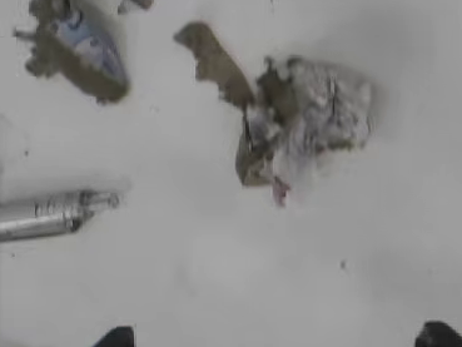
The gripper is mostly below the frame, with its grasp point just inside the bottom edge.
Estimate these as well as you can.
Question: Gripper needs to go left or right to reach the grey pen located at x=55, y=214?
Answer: left

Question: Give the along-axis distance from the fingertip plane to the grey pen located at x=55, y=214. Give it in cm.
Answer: 11.8

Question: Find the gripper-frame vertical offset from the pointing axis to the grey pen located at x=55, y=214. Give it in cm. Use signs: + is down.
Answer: 2.6

